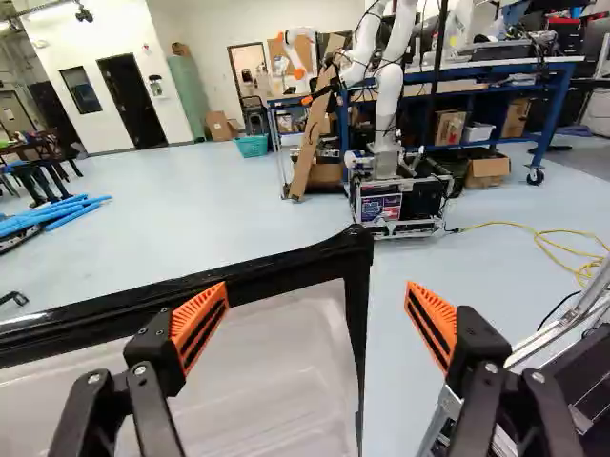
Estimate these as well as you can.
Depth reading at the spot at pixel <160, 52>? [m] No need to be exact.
Roughly 4.8 m.
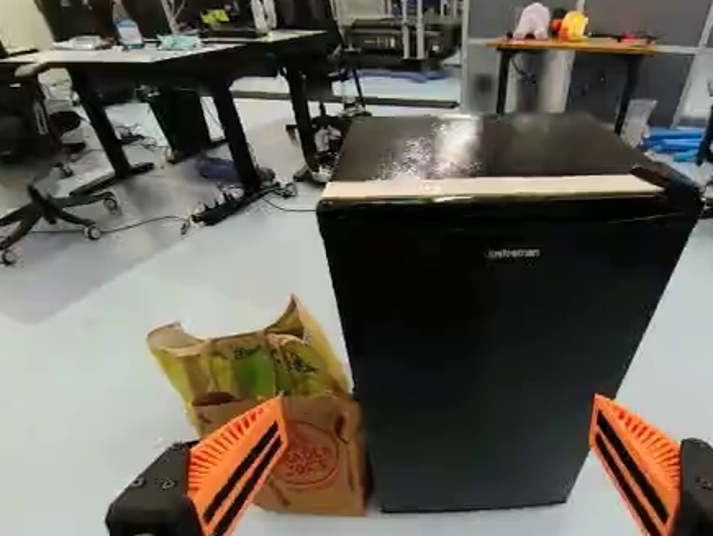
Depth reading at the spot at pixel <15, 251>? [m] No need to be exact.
Roughly 2.3 m.
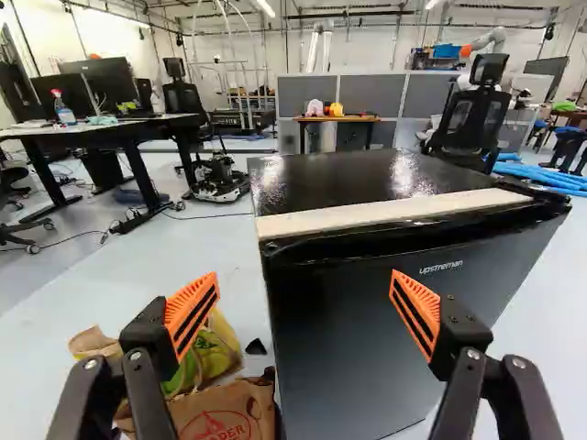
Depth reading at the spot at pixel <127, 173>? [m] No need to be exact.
Roughly 2.9 m.
